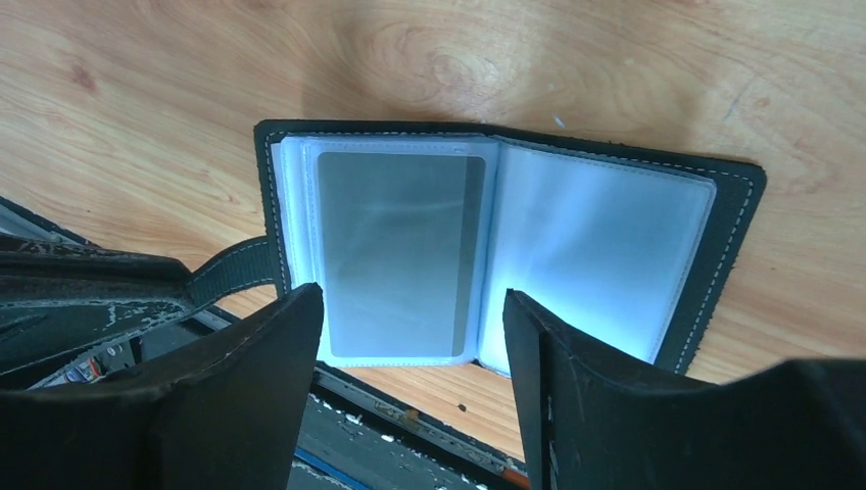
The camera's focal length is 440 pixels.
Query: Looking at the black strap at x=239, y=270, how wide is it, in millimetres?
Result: 15 millimetres
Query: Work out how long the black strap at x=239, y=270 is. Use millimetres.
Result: 30 millimetres
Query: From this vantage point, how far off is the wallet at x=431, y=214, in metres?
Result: 0.148 metres
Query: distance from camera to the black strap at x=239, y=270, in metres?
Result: 0.156 metres
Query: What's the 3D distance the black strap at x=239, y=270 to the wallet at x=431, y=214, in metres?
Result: 0.072 metres
